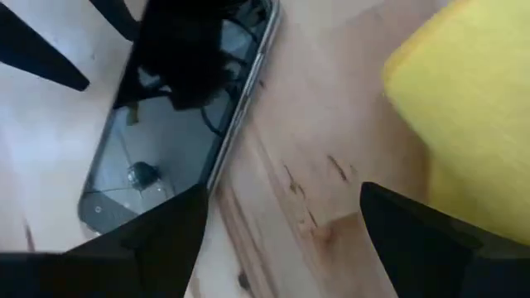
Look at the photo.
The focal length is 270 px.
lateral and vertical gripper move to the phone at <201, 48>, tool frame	4.2 cm to the left, 5.6 cm up
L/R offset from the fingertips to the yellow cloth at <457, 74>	4.1 cm to the right
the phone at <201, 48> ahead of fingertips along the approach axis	4.6 cm
